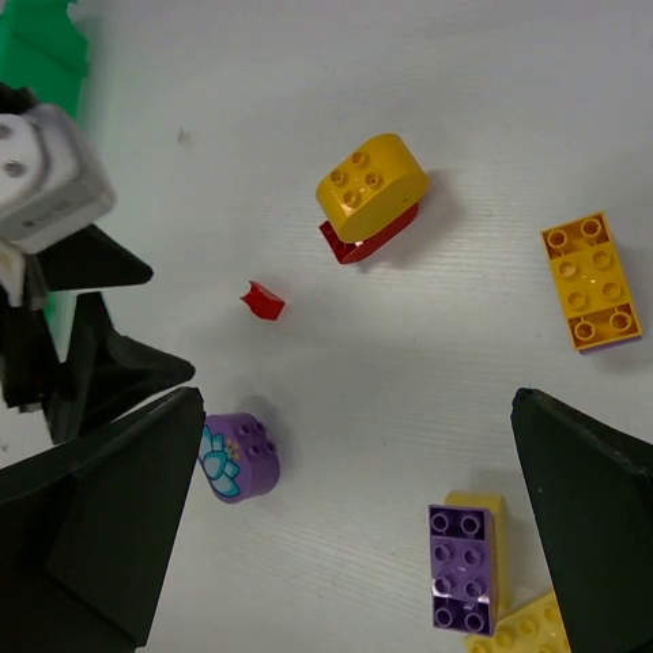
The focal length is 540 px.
Q1. What lateral offset separates the yellow rounded brick seen at x=378, y=182 from the gripper's fingertips?
A1. right: 12 millimetres

Q2. Is the purple brick seen at x=460, y=531 at a distance of less than 80 millimetres from the tips of the gripper fingers?
A2. no

Q3. Compute the distance along the gripper's forward axis from the finger tips to the yellow rounded brick seen at x=378, y=182.
A3. roughly 169 millimetres

